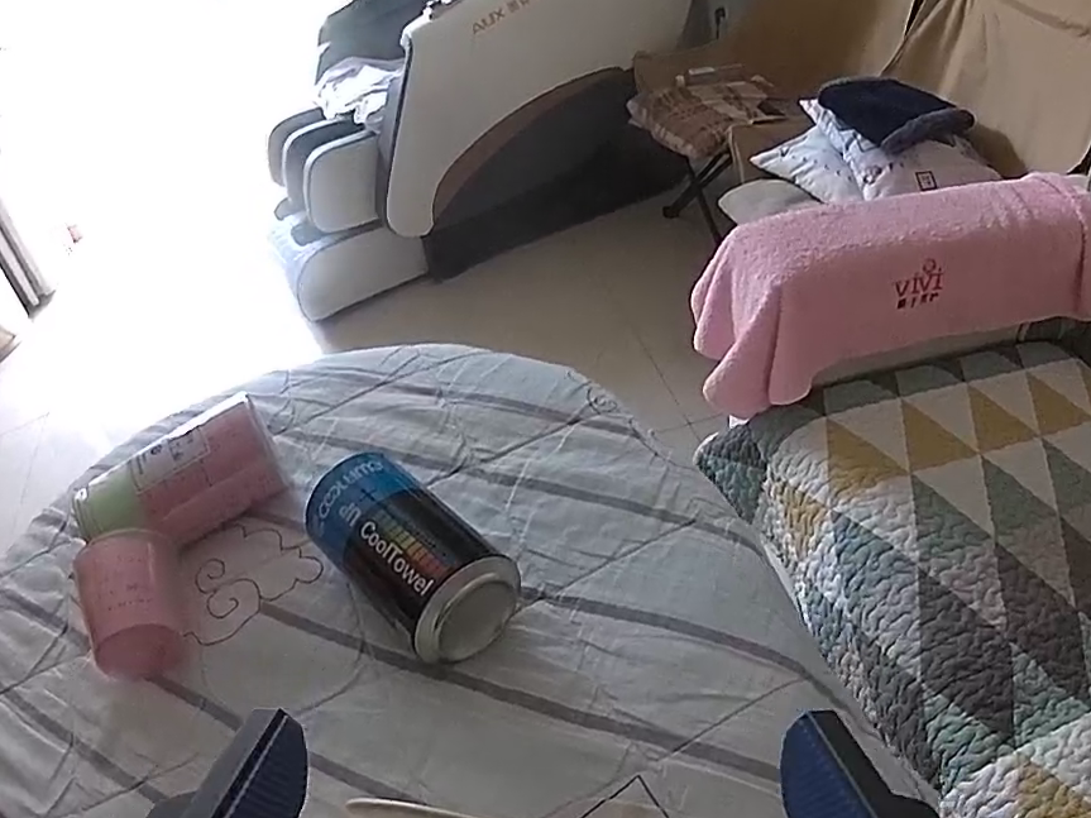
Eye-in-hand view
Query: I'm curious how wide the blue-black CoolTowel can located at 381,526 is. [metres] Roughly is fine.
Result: ~0.06m
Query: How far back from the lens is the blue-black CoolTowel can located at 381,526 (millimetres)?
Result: ~379mm
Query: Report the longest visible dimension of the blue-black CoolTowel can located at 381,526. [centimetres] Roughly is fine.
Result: ~12cm
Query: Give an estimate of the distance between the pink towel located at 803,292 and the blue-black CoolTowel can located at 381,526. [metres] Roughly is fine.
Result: ~0.65m
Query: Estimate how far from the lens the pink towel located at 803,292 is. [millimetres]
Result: ~832mm
